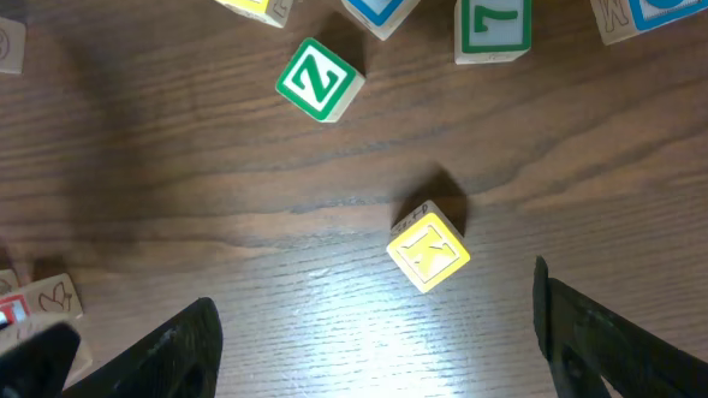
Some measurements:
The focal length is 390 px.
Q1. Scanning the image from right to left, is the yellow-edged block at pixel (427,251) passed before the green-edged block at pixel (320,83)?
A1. yes

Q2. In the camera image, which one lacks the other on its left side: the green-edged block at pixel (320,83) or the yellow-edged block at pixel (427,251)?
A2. the green-edged block

